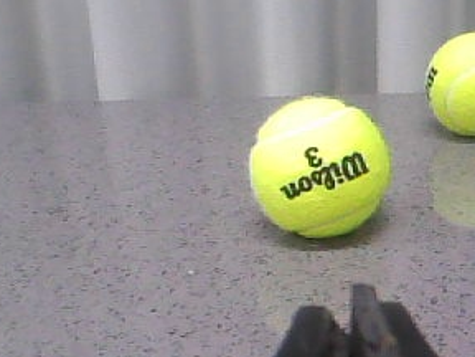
* **the Wilson-marked ball width:** 6.6 cm
* **camera range to the Wilson-marked ball:** 36.5 cm
